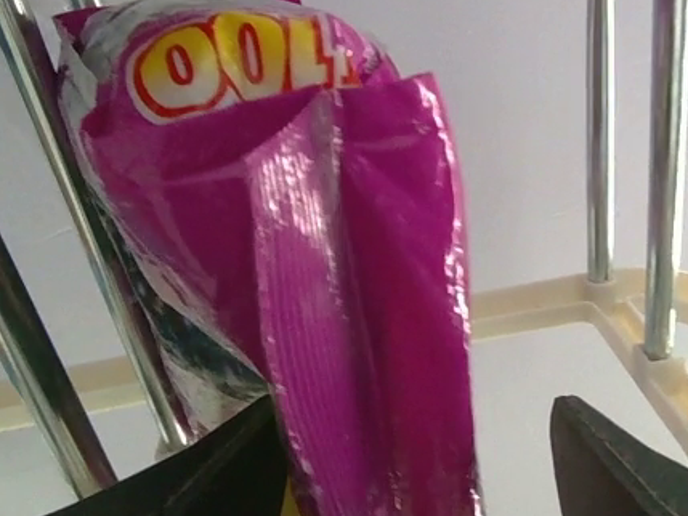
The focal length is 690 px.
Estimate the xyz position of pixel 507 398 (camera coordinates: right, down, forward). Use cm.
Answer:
(10.4, 8.9, 42.2)

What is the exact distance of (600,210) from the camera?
0.271 meters

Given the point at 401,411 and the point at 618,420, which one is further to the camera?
the point at 618,420

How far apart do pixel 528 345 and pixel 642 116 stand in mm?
146

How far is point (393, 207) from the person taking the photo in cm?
9.9

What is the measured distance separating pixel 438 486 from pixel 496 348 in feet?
1.011

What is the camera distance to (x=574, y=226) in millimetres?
378

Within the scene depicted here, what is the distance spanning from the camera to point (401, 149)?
3.87 inches

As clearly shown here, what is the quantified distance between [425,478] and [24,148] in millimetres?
311

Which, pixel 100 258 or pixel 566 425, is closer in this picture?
pixel 566 425

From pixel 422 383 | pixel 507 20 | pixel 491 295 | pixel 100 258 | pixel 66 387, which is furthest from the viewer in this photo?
pixel 507 20

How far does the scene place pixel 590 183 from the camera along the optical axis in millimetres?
270

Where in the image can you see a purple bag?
[278, 193]

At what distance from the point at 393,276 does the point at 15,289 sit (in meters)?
0.078

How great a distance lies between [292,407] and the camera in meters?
0.101

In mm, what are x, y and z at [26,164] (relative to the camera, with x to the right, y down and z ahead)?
(-152, -45, 361)

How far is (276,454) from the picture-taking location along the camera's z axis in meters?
0.125

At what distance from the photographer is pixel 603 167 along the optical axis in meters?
0.266
